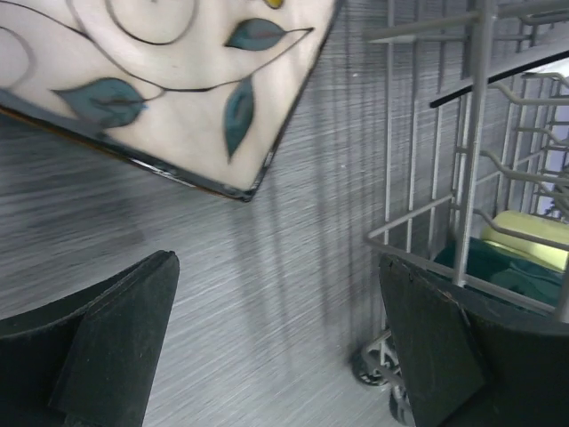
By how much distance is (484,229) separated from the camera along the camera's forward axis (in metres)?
0.284

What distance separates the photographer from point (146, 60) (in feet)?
0.463

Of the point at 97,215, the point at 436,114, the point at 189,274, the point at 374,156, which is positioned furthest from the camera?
the point at 436,114

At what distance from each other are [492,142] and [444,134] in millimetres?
93

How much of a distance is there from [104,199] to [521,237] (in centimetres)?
28.6

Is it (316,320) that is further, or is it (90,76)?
(316,320)

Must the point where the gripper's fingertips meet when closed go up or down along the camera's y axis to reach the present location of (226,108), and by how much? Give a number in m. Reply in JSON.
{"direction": "up", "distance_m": 0.070}

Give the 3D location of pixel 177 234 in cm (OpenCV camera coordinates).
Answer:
(-5.2, 0.9, 16.9)

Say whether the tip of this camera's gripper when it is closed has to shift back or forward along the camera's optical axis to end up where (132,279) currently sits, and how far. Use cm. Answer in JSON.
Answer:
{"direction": "back", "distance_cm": 4.4}

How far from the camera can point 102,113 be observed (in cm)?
13.6

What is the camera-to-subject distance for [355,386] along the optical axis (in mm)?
314

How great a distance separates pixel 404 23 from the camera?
0.771 ft

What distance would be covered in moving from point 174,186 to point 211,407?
139 mm

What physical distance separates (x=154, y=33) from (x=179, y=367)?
6.45 inches

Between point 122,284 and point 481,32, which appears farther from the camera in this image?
point 481,32

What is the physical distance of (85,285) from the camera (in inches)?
5.82

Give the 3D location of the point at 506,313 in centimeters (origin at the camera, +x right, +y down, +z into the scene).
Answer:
(5.1, 2.2, 7.9)

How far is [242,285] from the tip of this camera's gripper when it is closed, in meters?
0.061

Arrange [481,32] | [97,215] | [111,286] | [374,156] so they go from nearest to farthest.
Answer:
[111,286], [481,32], [97,215], [374,156]

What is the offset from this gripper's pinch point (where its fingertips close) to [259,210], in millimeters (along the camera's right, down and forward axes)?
(-11, -21, 47)

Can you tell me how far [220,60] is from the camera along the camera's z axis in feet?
0.528

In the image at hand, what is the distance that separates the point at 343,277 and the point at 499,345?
196 mm

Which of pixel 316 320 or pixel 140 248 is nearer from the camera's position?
pixel 140 248

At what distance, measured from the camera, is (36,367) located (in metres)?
0.063

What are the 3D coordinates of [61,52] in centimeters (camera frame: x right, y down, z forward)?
(-8.0, -5.8, 12.3)

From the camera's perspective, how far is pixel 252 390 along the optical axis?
229 millimetres
